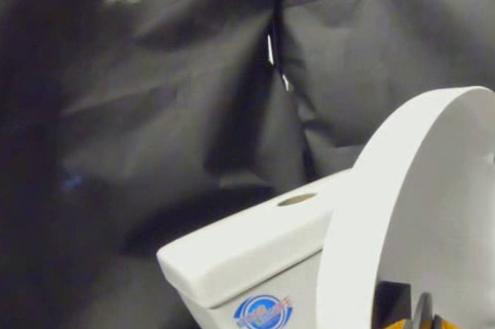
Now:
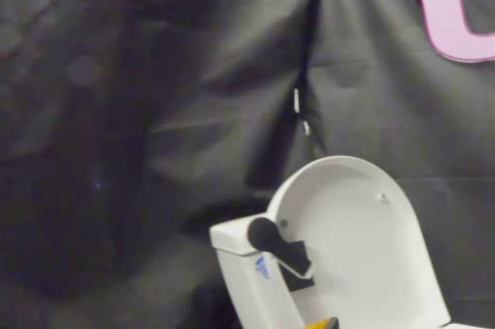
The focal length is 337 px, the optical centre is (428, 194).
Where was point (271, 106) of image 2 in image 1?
[235, 57]
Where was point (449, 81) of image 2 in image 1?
[475, 13]
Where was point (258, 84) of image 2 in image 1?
[215, 31]
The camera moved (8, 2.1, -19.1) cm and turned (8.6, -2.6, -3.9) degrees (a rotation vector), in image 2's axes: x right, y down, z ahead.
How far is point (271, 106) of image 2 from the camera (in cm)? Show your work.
Match in image 1: (235, 57)
Lens distortion: too large to triangulate
Depth by eye ≈ 67.5 cm
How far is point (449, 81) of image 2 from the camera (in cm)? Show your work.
Match in image 1: (475, 13)
Lens distortion: too large to triangulate
Depth by eye ≈ 73.2 cm
